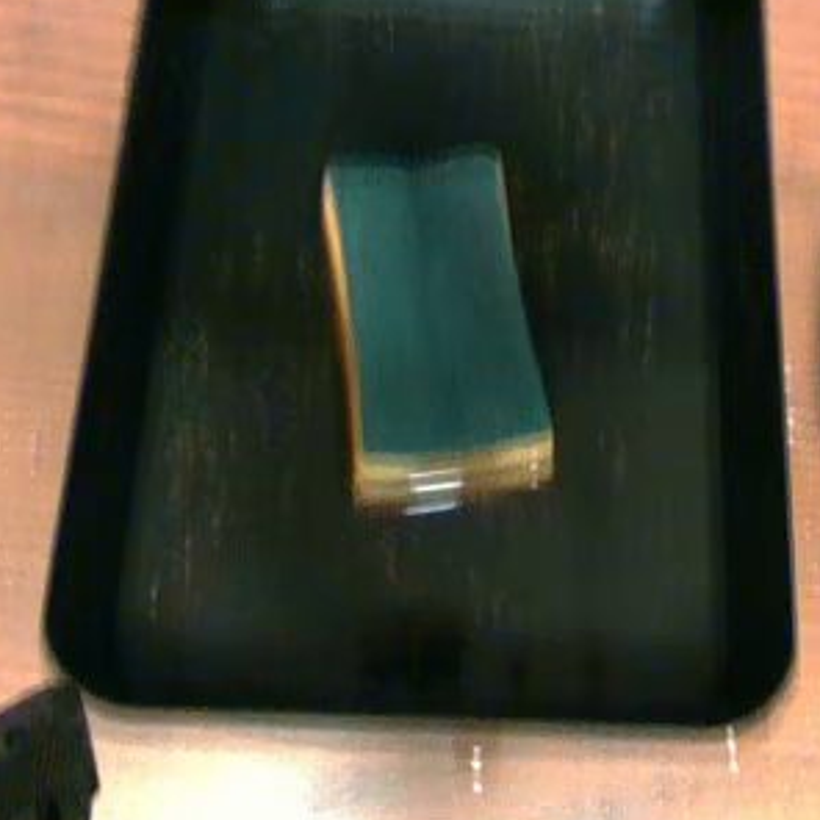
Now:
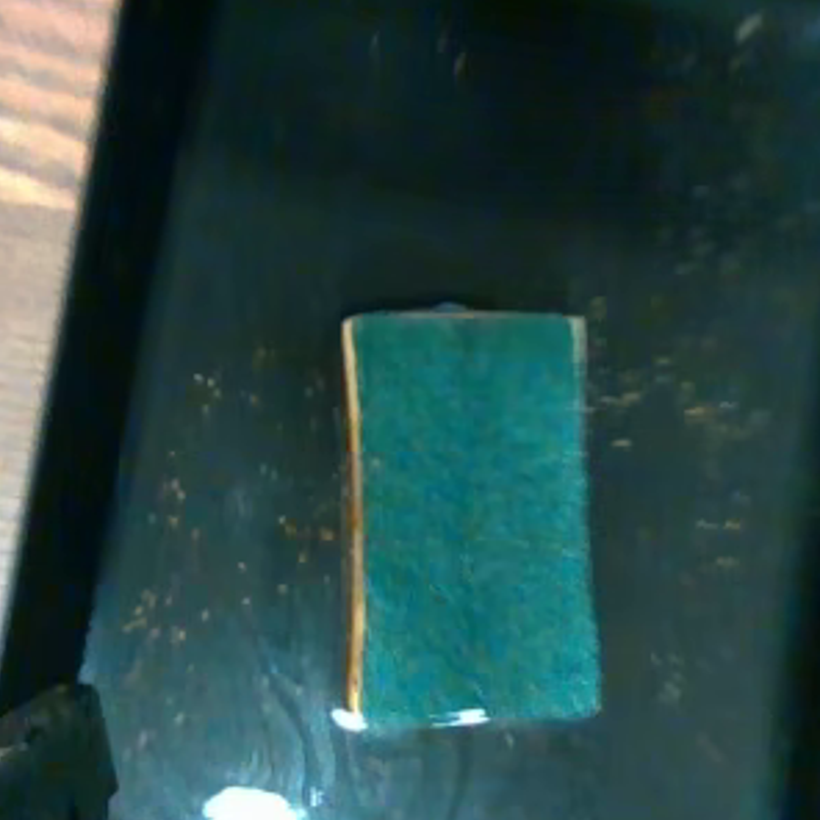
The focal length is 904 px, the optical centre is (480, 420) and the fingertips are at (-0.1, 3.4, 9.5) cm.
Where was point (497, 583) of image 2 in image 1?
[461, 357]
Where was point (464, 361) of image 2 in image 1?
[414, 194]
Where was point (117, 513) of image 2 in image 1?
[157, 369]
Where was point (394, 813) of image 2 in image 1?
[403, 579]
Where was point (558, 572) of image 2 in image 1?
[508, 339]
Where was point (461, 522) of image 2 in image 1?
[427, 316]
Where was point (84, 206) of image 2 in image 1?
[121, 147]
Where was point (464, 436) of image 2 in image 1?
[420, 250]
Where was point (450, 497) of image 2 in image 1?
[416, 298]
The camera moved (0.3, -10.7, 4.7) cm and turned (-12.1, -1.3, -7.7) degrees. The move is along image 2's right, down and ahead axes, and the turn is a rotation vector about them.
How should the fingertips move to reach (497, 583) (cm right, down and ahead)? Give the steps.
Match in image 1: (461, 357)
Lens distortion: small
Corrected for the turn = (461, 357) rotated by (12.1, 1.3, 7.7) degrees = (503, 159)
Parallax in y = 159 − 583 = -424 px
Pixels from centre = 159 − 420 = -261 px
Depth = (focal length × move down − pixels from centre × move ahead) / parallax = (904 × (-10.7) − (-261) × 4.7) / (-424) = (-9672.8 − (-1226.7)) / (-424) = -8446.1 / (-424) = 19.9 cm
Right of the camera = (x − centre x) × depth / focal length = (497 − 480) × 19.9 / 904 = 0.4 cm
Down from the camera = (y − centre y) × depth / focal length = (583 − 420) × 19.9 / 904 = 3.6 cm
From the fingertips = (right, down, depth) − fingertips = (0.4, 3.6, 19.9) − (-0.1, 3.4, 9.5) = (0.5, 0.2, 10.4) cm
Between the fingers? no
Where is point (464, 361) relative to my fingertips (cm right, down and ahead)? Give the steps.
Match in image 1: (414, 194)
Lens distortion: small
Corrected for the turn = (414, 194) rotated by (12.1, 1.3, 7.7) degrees = (477, -29)
Parallax in y = -29 − 361 = -390 px
Pixels from centre = -29 − 420 = -449 px
Depth = (focal length × move down − pixels from centre × move ahead) / parallax = (904 × (-10.7) − (-449) × 4.7) / (-390) = (-9672.8 − (-2110.3)) / (-390) = -7562.5 / (-390) = 19.4 cm
Right of the camera = (x − centre x) × depth / focal length = (464 − 480) × 19.4 / 904 = -0.3 cm
Down from the camera = (y − centre y) × depth / focal length = (361 − 420) × 19.4 / 904 = -1.3 cm
From the fingertips = (right, down, depth) − fingertips = (-0.3, -1.3, 19.4) − (-0.1, 3.4, 9.5) = (-0.2, -4.7, 9.9) cm
Between the fingers? no
